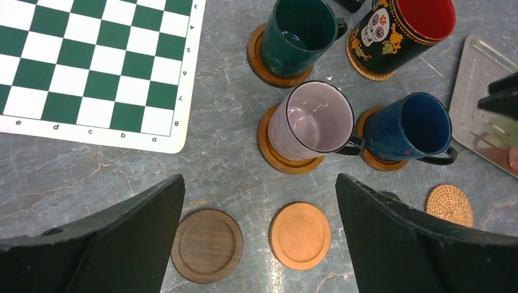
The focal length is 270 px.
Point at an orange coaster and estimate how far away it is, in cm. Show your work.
Pixel: (299, 239)
Endpoints: (299, 202), (299, 269)
Size in pixels = 269 - 202 = 67 px
True size ≈ 8.8 cm
Depth = focal length × true size / size in pixels = 270 × 8.8 / 67 = 35.5 cm
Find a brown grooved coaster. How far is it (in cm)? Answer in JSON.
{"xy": [207, 245], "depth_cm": 33.0}
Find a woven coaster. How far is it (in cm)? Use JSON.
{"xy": [448, 206], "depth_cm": 44.6}
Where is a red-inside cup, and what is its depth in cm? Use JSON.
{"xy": [429, 15], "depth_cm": 40.0}
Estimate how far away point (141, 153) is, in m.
0.34
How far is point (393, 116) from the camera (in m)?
0.35
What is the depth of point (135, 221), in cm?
9.1
